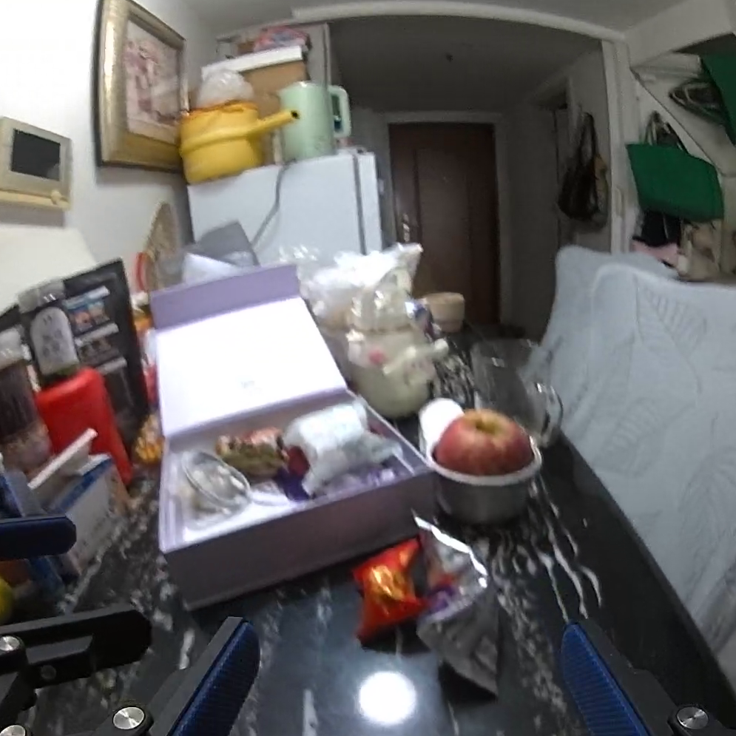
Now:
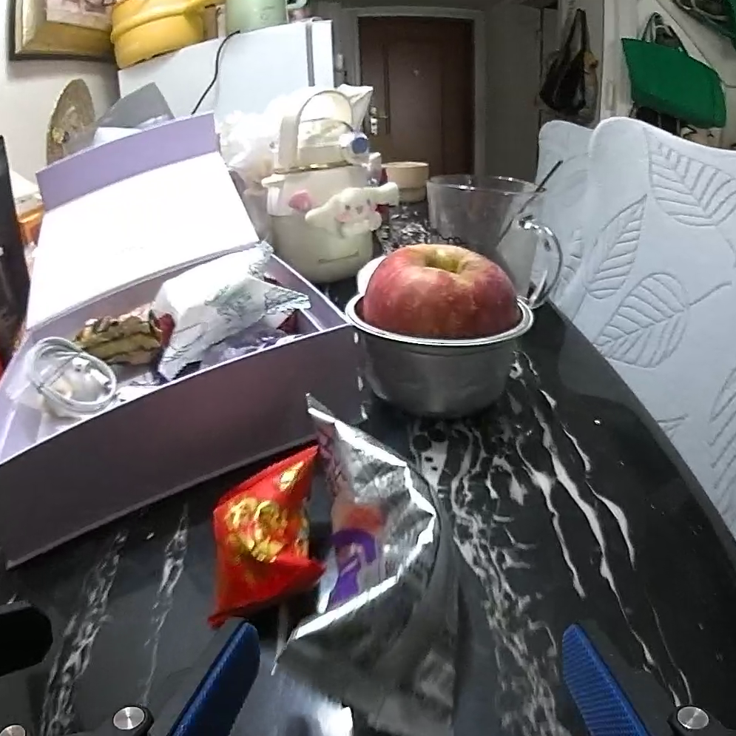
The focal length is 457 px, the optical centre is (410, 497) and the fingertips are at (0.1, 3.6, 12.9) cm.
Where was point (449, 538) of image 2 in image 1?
[494, 584]
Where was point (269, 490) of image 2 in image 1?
[393, 563]
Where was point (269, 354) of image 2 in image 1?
[382, 489]
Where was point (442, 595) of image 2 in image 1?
[490, 614]
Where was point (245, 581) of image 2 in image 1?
[383, 612]
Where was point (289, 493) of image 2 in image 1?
[405, 565]
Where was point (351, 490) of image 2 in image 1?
[441, 564]
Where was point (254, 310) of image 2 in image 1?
[365, 453]
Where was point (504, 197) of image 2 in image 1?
[524, 355]
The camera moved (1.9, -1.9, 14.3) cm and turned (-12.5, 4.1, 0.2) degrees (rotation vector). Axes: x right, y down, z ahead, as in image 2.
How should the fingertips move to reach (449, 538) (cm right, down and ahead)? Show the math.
In image 1: (494, 584)
Lens distortion: too large to triangulate
Estimated depth ≈ 13.2 cm
Right of the camera = (x − centre x) × depth / focal length = (449 − 410) × 13.2 / 457 = 1.1 cm
Down from the camera = (y − centre y) × depth / focal length = (538 − 497) × 13.2 / 457 = 1.2 cm
Offset = (right, down, depth) − fingertips = (1.1, 1.2, 13.2) − (0.1, 3.6, 12.9) = (1.0, -2.4, 0.3) cm
Between the fingers? no
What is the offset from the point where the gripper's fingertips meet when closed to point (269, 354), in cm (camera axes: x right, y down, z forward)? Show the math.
In image 1: (382, 489)
Lens distortion: too large to triangulate
Estimated depth ≈ 19.2 cm
Right of the camera ≈ -6.4 cm
Down from the camera ≈ -6.4 cm
Offset = (right, down, depth) − fingertips = (-6.4, -6.4, 19.2) − (0.1, 3.6, 12.9) = (-6.5, -10.0, 6.3) cm
Between the fingers? no
